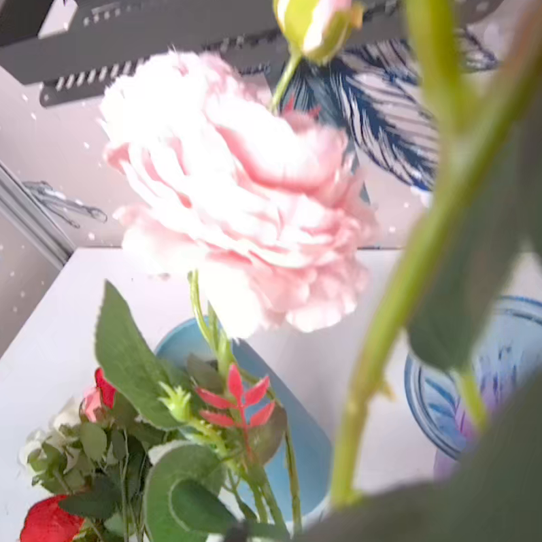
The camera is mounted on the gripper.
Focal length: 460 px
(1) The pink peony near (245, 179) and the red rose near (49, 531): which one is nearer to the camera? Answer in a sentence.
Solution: For the pink peony near (245, 179) versus the red rose near (49, 531), closer to the camera is the pink peony.
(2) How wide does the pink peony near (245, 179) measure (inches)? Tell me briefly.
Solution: The pink peony near (245, 179) is approximately 2 inches in width.
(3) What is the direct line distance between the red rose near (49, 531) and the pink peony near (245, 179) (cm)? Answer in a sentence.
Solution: The real-world distance between the red rose near (49, 531) and the pink peony near (245, 179) is approximately 52 centimetres.
